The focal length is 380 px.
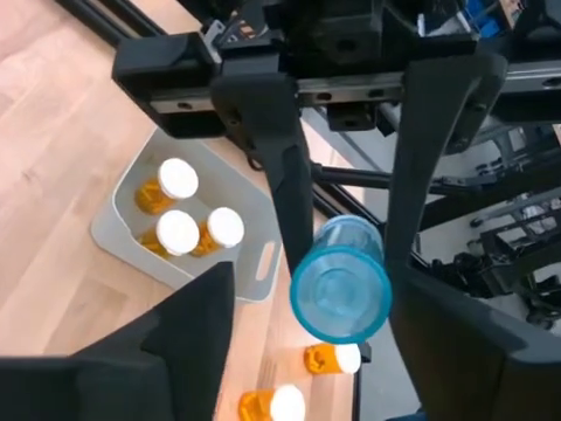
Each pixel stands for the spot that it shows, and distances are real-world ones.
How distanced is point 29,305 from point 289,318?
1.045ft

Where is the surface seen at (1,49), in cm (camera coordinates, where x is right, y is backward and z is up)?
(-28.8, -38.5, 16.6)

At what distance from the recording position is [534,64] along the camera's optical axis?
5.13 inches

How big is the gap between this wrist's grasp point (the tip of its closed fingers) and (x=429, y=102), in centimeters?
6.8

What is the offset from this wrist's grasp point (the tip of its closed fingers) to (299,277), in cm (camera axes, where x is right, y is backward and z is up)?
(-0.3, 0.2, 0.1)

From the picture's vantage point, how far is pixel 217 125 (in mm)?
183

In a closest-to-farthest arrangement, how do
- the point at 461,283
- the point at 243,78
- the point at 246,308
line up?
the point at 243,78, the point at 246,308, the point at 461,283

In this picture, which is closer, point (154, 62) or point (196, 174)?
point (154, 62)

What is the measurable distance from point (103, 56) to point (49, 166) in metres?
0.176

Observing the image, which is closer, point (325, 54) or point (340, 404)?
point (325, 54)

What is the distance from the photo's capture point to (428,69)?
0.119m

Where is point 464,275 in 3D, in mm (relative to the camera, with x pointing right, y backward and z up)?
(387, -796, -136)

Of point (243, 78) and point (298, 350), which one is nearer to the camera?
point (243, 78)

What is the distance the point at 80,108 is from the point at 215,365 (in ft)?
1.399

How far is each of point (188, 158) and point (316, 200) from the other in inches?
11.29

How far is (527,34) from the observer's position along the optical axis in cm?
11.8

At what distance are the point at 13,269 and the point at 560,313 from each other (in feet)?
12.848

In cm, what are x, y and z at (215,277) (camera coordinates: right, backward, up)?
(-1.6, -9.4, -1.7)

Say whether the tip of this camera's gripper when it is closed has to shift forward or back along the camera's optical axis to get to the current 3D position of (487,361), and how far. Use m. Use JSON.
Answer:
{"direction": "back", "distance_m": 0.048}

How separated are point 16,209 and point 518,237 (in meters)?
4.059

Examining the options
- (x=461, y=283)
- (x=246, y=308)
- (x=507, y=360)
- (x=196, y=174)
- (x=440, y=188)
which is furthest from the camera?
(x=461, y=283)

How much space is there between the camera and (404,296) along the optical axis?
9.2cm

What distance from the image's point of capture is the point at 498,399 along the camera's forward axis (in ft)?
0.196

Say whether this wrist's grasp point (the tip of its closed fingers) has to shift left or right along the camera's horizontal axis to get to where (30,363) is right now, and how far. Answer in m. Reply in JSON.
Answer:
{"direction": "left", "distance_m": 0.032}

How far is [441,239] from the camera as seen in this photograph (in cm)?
299.3

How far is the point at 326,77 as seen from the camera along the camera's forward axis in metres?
0.149

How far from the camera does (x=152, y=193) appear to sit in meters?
0.404
